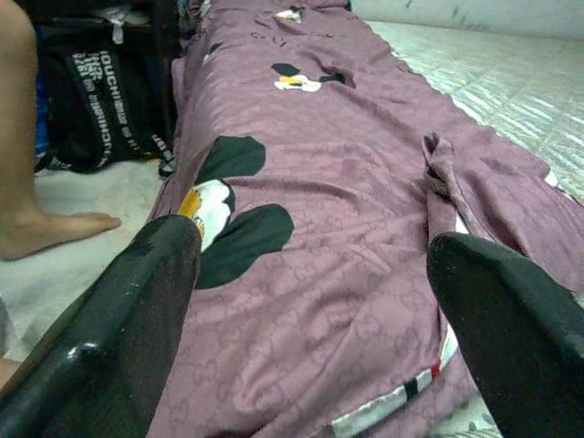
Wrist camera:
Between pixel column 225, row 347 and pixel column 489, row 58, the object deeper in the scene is pixel column 489, row 58.
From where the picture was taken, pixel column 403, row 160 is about 438 millimeters away.
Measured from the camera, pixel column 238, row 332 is 220 millimeters away.
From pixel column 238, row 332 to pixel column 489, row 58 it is 1131 millimeters.
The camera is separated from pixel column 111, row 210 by 945 millimeters.
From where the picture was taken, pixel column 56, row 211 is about 926 millimeters away.
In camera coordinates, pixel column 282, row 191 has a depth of 363 millimeters.
